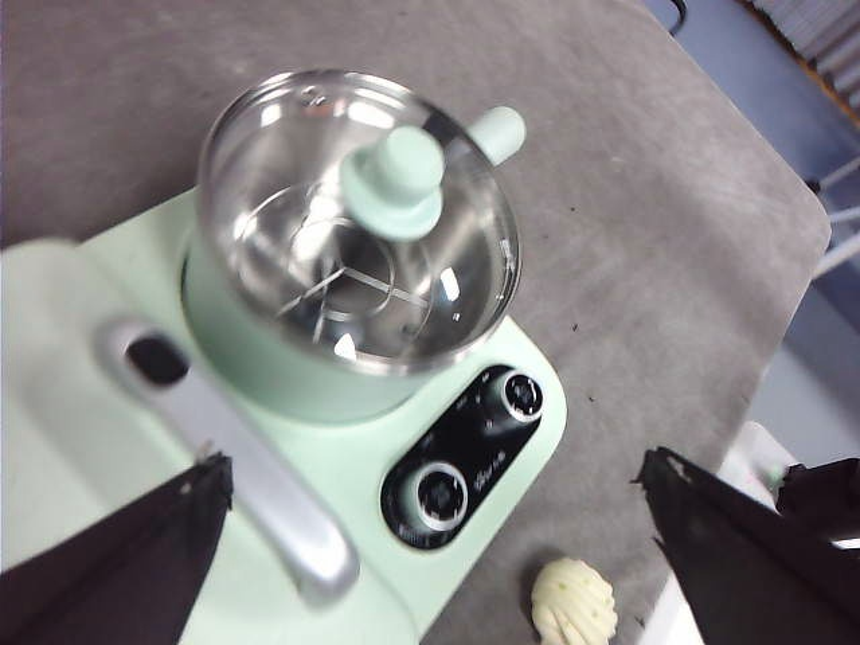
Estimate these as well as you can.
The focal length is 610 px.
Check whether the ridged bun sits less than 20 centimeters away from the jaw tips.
No
